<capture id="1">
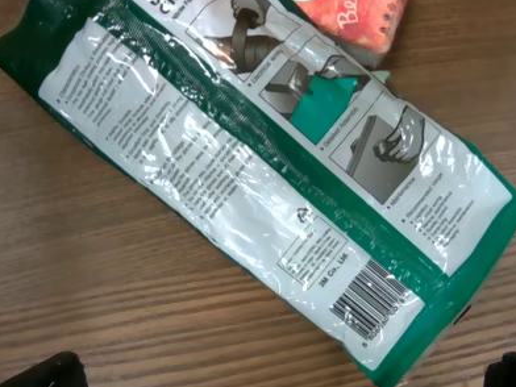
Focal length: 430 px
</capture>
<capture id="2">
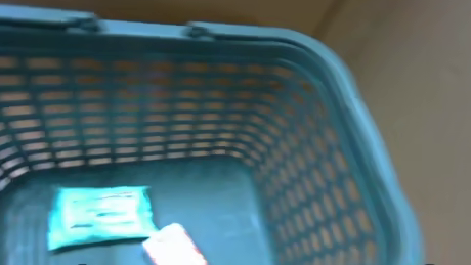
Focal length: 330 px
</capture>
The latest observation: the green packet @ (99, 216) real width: 73 millimetres.
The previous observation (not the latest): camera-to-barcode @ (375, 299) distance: 231 millimetres.
